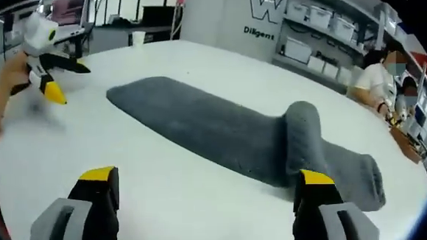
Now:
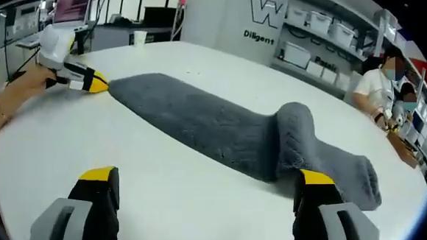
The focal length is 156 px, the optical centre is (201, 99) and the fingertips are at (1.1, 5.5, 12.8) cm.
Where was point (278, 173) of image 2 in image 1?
[286, 178]
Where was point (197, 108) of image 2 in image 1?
[204, 113]
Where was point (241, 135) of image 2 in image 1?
[248, 140]
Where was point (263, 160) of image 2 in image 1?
[271, 164]
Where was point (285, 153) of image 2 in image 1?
[292, 157]
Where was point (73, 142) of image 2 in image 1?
[74, 150]
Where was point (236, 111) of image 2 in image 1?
[243, 114]
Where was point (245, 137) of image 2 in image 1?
[253, 141]
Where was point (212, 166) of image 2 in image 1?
[215, 169]
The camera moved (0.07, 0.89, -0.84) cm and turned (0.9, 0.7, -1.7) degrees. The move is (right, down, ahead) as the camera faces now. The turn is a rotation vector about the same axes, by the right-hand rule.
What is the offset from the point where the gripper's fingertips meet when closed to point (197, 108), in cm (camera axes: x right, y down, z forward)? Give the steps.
Match in image 1: (204, 113)
Lens distortion: small
Without the rotation = (204, 113) rotated by (-0.9, -0.7, 1.7) degrees = (202, 116)
Shift in y = 116 − 108 = 8 px, too small to triangulate
Estimated depth ≈ 31.1 cm
Right of the camera = (x − centre x) × depth ÷ focal length = (197 − 201) × 31.1 ÷ 156 = -0.8 cm
Down from the camera = (y − centre y) × depth ÷ focal length = (108 − 99) × 31.1 ÷ 156 = 1.8 cm
Offset = (right, down, depth) − fingertips = (-0.8, 1.8, 31.1) − (1.1, 5.5, 12.8) = (-1.9, -3.7, 18.3) cm
If I closed now, would that point be between the fingertips? no
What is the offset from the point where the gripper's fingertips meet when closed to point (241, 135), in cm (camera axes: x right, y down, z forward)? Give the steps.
Match in image 1: (248, 140)
Lens distortion: small
Without the rotation = (248, 140) rotated by (-0.9, -0.7, 1.7) degrees = (245, 144)
Shift in y = 144 − 135 = 9 px, too small to triangulate
Estimated depth ≈ 26.0 cm
Right of the camera ≈ 6.8 cm
Down from the camera ≈ 6.2 cm
Offset = (right, down, depth) − fingertips = (6.8, 6.2, 26.0) − (1.1, 5.5, 12.8) = (5.7, 0.7, 13.2) cm
If I closed now, would that point be between the fingertips? no
